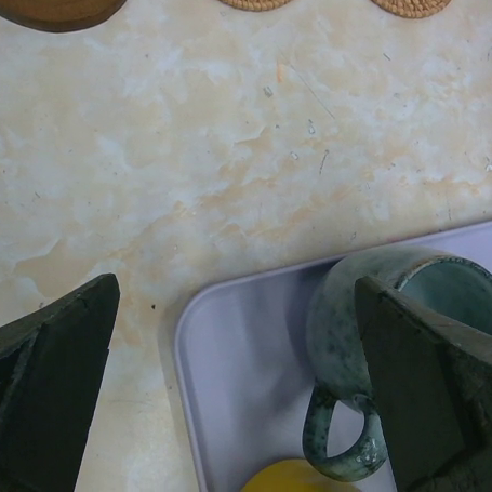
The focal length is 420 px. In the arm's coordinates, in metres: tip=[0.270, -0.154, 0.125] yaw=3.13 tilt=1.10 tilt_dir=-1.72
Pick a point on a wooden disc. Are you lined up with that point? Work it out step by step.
Wooden disc: at (56, 2)
Going straight down, the gripper lands at: (194, 301)
Error right in the picture ≈ -0.088 m
Error up in the picture ≈ 0.174 m
Picture right, in the arm's axes = (cos(yaw), sin(yaw)) = (cos(3.13), sin(3.13)) = (-1.000, 0.012)
Picture up, in the arm's axes = (-sin(yaw), cos(yaw)) = (-0.012, -1.000)
Move = error right * picture right + error up * picture up = -0.088 * (-1.000, 0.012) + 0.174 * (-0.012, -1.000) = (0.086, -0.175) m
Target = tip + move = (0.270, -0.154) + (0.086, -0.175) = (0.356, -0.329) m
Distance to move = sqrt(0.086^2 + (-0.175)^2) = 0.195 m
Lined up (within 0.02 m)? 0.195 >= 0.02, so no
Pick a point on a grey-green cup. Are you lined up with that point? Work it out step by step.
Grey-green cup: at (452, 286)
Going straight down, the gripper lands at: (194, 301)
Error right in the picture ≈ 0.136 m
Error up in the picture ≈ 0.007 m
Picture right, in the arm's axes = (cos(yaw), sin(yaw)) = (cos(3.13), sin(3.13)) = (-1.000, 0.012)
Picture up, in the arm's axes = (-sin(yaw), cos(yaw)) = (-0.012, -1.000)
Move = error right * picture right + error up * picture up = 0.136 * (-1.000, 0.012) + 0.007 * (-0.012, -1.000) = (-0.136, -0.005) m
Target = tip + move = (0.270, -0.154) + (-0.136, -0.005) = (0.134, -0.159) m
Distance to move = sqrt((-0.136)^2 + (-0.005)^2) = 0.136 m
Lined up (within 0.02 m)? 0.136 >= 0.02, so no
